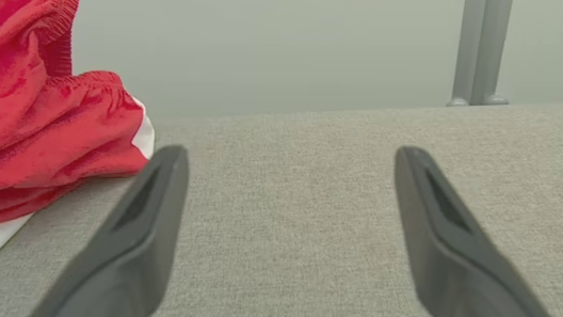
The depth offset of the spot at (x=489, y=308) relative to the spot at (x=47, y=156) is -244 millimetres.
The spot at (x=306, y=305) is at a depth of 271 millimetres.
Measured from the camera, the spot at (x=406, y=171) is 100 millimetres away.
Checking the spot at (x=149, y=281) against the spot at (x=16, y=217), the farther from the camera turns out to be the spot at (x=16, y=217).
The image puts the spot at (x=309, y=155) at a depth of 402 millimetres.
